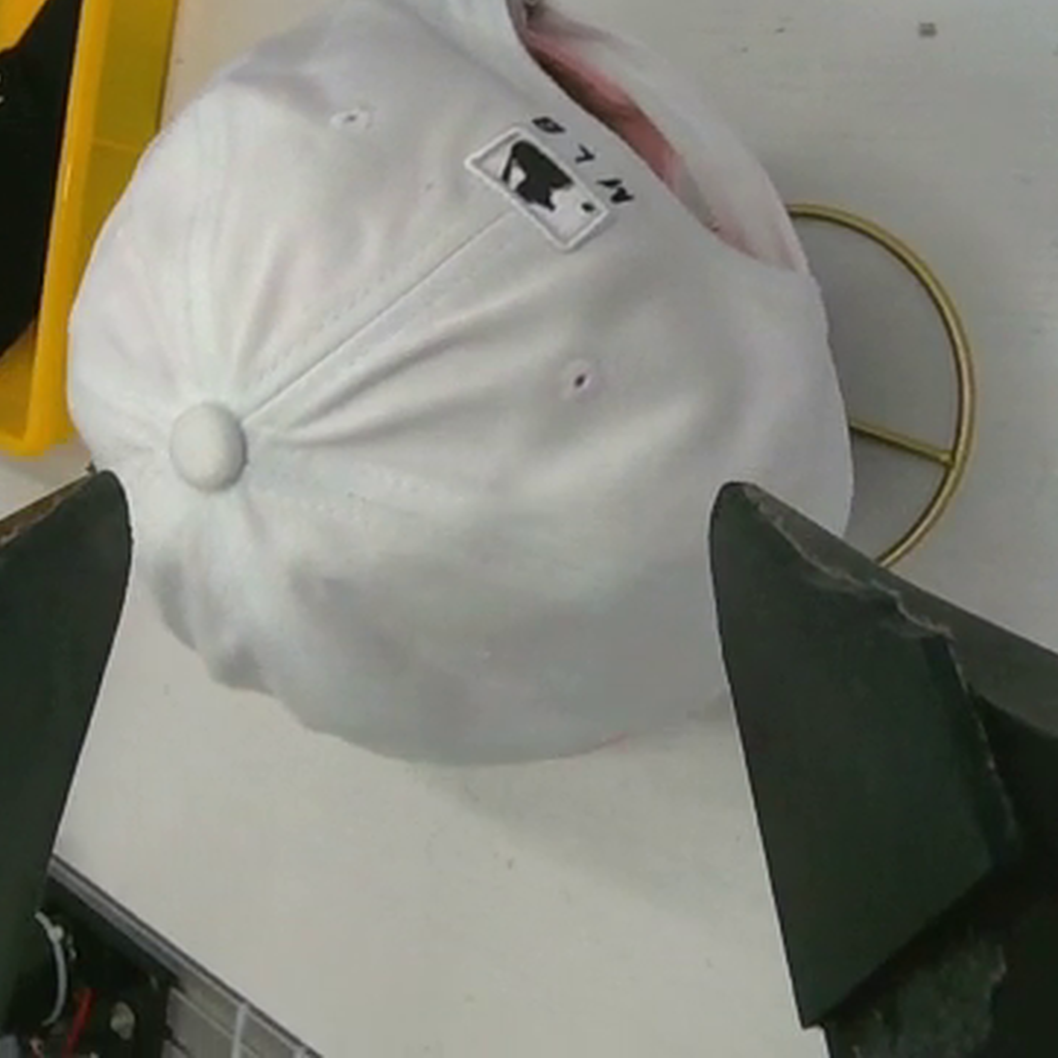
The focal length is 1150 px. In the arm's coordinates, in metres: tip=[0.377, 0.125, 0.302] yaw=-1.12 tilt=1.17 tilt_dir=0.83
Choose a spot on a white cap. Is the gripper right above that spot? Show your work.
White cap: pixel (422, 372)
Where the gripper would land: (1033, 523)
Error right in the image ≈ -0.045 m
Error up in the image ≈ 0.026 m
Image right, in the arm's axes = (cos(yaw), sin(yaw)) = (cos(-1.12), sin(-1.12)) = (0.436, -0.900)
Image up, in the arm's axes = (-sin(yaw), cos(yaw)) = (0.900, 0.436)
Move = error right · image right + error up · image up = -0.045 · (0.436, -0.900) + 0.026 · (0.900, 0.436) = (0.004, 0.052) m
New position = tip + move = (0.377, 0.125) + (0.004, 0.052) = (0.381, 0.177) m
Length of the move = √(0.004² + 0.052²) = 0.052 m
Lined up (within 0.02 m)? 0.052 ≥ 0.02, so no
